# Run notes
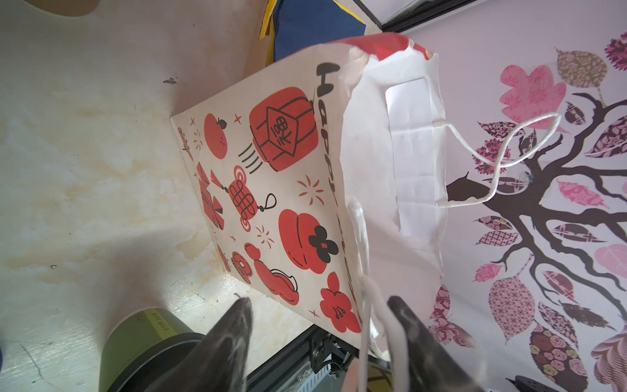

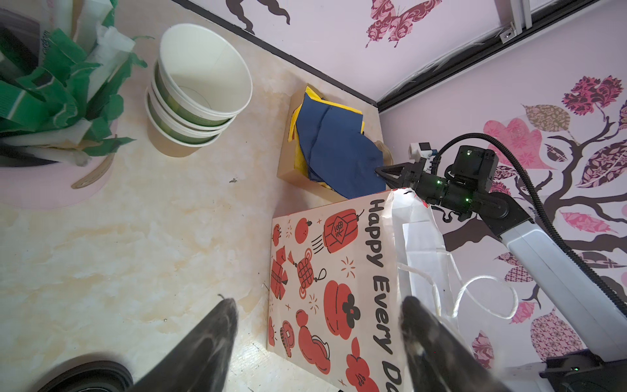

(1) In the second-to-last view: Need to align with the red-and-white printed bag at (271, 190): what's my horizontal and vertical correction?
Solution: left: 35 mm; up: 6 mm
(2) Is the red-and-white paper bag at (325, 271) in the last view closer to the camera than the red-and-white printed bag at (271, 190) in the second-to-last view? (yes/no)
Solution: no
